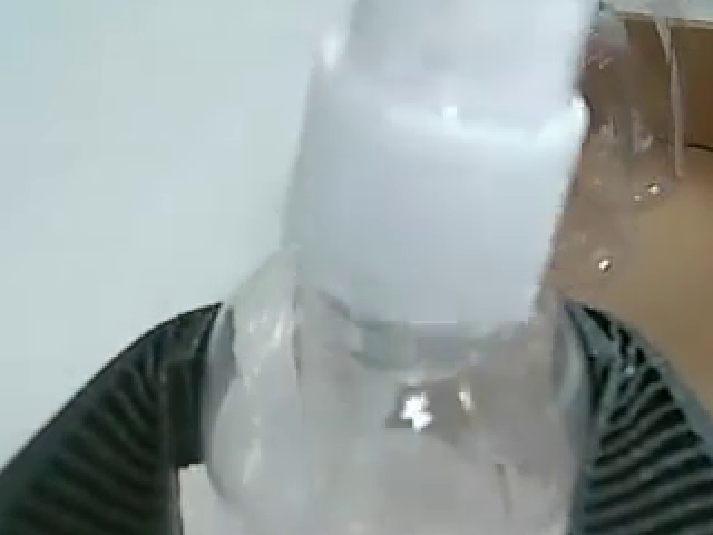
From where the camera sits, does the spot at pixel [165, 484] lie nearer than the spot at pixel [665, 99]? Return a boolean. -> true
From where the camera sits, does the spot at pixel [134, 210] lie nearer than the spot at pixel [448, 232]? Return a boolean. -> false
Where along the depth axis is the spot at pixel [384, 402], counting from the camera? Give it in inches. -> 4.3 in
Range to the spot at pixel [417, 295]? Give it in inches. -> 3.9 in
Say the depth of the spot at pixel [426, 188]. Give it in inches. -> 3.6 in
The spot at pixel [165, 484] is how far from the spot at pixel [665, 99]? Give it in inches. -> 10.4 in
